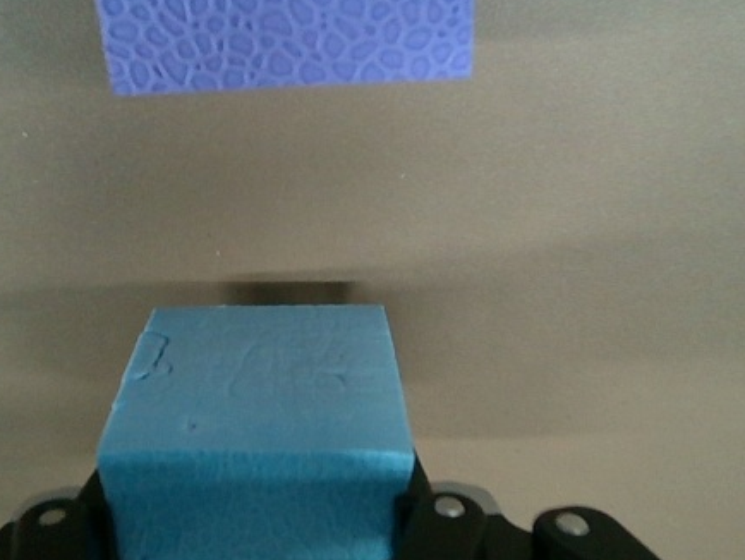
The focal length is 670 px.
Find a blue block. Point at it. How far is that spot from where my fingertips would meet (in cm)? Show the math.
Where the fingertips would meet: pixel (265, 452), depth ~ 16.4 cm
Blue block: pixel (258, 457), depth ~ 12.5 cm
Ahead = object depth - fingertip depth = 12.5 - 16.4 = -3.9 cm
Right of the fingertips ~ 0.1 cm
Down from the fingertips ~ -1.3 cm
Total distance = sqrt(ahead**2 + right**2 + down**2) = sqrt((-3.9)**2 + 0.1**2 + (-1.3)**2) = 4.1 cm
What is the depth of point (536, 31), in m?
0.17
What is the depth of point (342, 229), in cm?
18.8
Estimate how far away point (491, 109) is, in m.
0.17
